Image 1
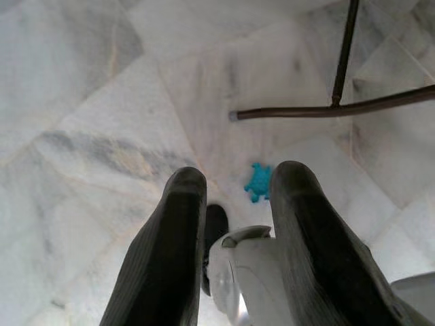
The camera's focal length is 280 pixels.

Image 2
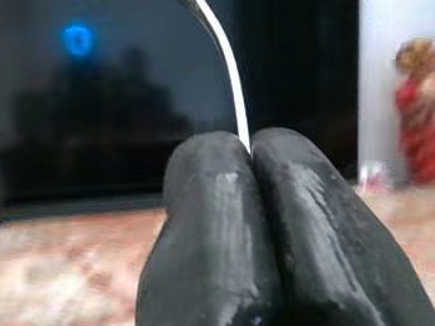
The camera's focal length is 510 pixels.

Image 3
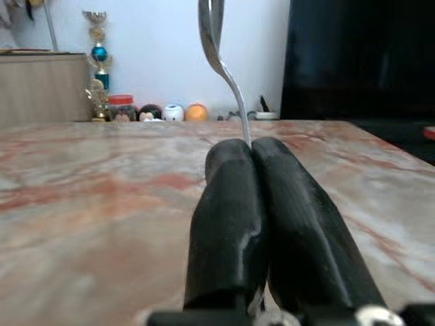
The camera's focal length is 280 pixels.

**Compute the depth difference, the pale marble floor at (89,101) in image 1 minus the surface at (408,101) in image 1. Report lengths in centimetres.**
It's 23.1 centimeters farther away.

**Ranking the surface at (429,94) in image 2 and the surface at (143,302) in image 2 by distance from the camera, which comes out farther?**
The surface at (429,94) in image 2.

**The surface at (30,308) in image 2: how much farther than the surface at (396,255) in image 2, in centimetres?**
Approximately 42.7 centimeters.

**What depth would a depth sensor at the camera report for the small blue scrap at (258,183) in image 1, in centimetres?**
I'd say 62.8 centimeters.

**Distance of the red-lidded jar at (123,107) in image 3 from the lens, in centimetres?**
About 109.3 centimeters.

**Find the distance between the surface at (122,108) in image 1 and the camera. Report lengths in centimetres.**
65.5 centimeters, roughly.

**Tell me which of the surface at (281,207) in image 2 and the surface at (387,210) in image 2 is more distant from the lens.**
Probably the surface at (387,210) in image 2.

